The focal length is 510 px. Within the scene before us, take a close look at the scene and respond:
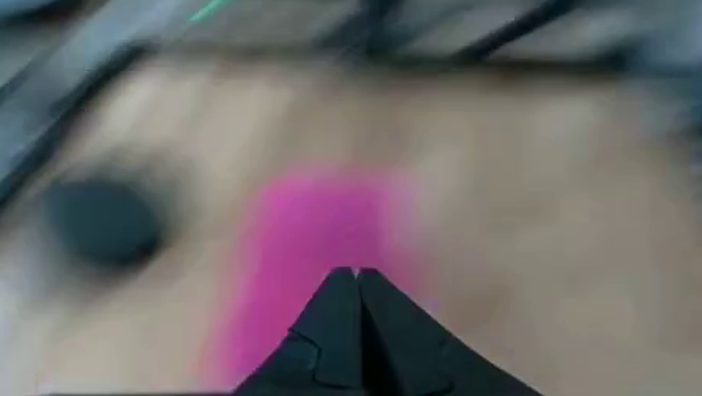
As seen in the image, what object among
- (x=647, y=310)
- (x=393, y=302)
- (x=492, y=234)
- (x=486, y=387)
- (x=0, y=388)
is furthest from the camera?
(x=492, y=234)

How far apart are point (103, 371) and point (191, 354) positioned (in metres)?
0.07

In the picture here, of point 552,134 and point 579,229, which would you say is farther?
point 552,134

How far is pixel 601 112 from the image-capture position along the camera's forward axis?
0.58m

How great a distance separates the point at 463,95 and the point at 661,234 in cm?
24.7

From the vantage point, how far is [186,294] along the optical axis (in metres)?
0.41

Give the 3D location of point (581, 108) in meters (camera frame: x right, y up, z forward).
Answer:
(0.252, 0.099, 0.581)

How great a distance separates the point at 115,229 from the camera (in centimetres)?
44.4

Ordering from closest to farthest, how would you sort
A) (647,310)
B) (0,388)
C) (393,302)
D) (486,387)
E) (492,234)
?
(486,387)
(393,302)
(0,388)
(647,310)
(492,234)

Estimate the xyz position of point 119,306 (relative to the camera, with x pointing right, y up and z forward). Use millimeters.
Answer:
(-189, -89, 401)

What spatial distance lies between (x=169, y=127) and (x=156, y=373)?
0.938 feet

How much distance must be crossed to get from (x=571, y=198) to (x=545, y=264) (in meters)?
0.09

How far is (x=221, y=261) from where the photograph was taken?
1.413ft

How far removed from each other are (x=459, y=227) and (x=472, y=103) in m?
0.18

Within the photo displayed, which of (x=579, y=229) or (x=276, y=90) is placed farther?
(x=276, y=90)

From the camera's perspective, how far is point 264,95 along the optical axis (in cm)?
59.7

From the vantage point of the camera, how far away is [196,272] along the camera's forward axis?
0.42 m

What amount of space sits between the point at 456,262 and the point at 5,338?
37.2cm

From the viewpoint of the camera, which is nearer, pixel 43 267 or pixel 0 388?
pixel 0 388

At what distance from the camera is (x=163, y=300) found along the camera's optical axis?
40.4 cm

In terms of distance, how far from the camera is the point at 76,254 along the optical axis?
0.43m

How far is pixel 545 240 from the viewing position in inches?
18.15

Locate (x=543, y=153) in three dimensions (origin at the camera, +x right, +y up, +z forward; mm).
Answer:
(195, 45, 534)
